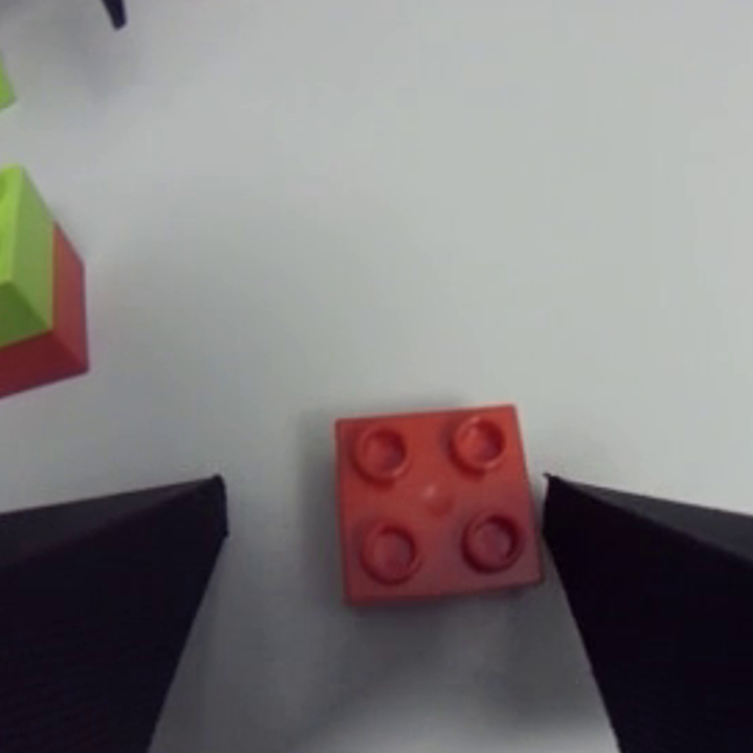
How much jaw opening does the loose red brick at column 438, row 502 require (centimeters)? ~3.2 centimeters
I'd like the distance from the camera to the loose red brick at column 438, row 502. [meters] ~0.100 meters
